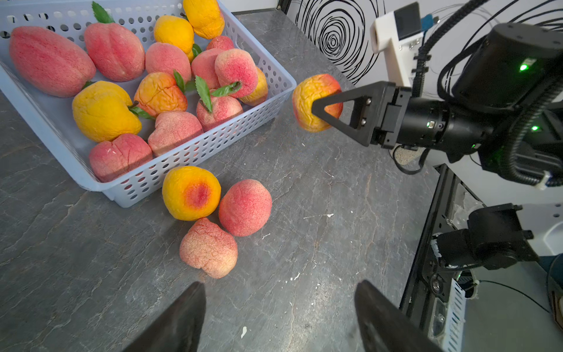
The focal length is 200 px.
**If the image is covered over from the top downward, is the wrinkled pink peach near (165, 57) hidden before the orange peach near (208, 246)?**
Yes

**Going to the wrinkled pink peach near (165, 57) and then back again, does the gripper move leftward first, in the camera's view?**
Yes

